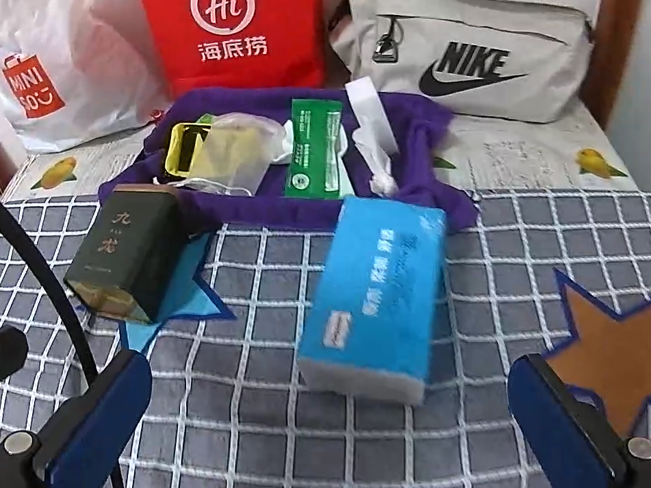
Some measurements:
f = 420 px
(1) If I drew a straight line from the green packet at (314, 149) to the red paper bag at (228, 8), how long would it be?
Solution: 22.9 cm
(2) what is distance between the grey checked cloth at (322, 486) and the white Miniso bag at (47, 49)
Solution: 56.1 cm
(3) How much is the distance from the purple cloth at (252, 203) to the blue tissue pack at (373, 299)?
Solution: 16.6 cm
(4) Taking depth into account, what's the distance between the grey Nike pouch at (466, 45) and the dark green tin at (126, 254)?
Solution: 45.0 cm
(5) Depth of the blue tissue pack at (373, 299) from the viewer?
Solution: 29.2 cm
